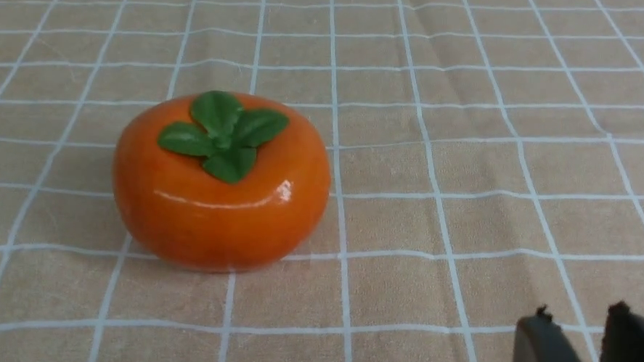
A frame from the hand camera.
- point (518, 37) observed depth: 0.446 metres.
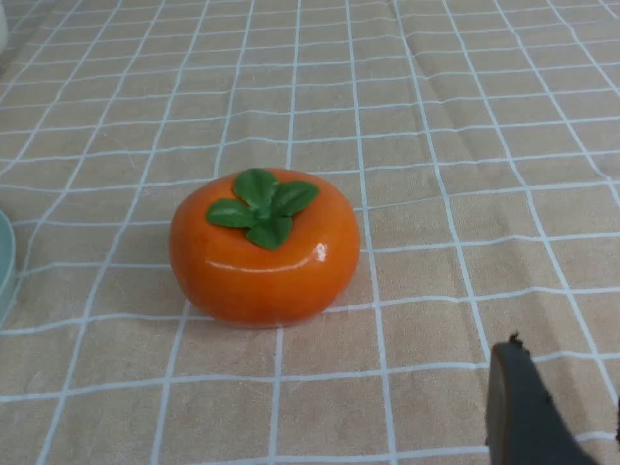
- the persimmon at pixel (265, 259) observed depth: 0.254 metres.
